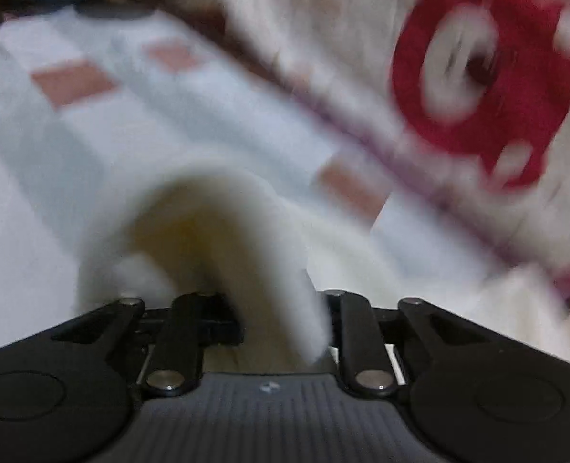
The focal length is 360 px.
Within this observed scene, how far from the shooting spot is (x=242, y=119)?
1.064ft

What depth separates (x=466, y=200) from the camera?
368mm

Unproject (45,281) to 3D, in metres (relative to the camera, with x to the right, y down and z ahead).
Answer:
(-0.122, 0.029, 0.152)

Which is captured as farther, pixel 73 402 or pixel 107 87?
pixel 107 87

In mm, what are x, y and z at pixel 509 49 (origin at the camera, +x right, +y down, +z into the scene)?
(232, -176, 274)

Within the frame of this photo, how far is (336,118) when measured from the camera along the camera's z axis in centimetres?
39.3

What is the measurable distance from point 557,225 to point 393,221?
0.21 metres

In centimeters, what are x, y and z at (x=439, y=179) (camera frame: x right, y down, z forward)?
(17.5, -5.6, 37.5)

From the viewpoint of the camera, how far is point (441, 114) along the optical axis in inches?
13.62

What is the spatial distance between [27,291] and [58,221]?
0.162ft

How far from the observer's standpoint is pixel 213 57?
0.39 meters

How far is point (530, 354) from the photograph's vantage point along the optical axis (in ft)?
0.20

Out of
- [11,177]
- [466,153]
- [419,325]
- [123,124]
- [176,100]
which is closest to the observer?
[419,325]

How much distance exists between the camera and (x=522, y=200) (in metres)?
0.34

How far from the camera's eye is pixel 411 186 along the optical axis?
0.38 m

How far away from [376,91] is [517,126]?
165mm

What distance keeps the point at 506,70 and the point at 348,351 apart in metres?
0.35

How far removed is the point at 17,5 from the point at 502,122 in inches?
23.35

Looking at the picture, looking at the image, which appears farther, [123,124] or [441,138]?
[441,138]

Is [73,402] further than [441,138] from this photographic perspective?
No

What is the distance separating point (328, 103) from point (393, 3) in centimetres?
14.1

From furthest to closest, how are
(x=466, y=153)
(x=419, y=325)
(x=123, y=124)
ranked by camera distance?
(x=466, y=153) > (x=123, y=124) > (x=419, y=325)

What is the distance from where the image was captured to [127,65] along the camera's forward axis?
302 mm
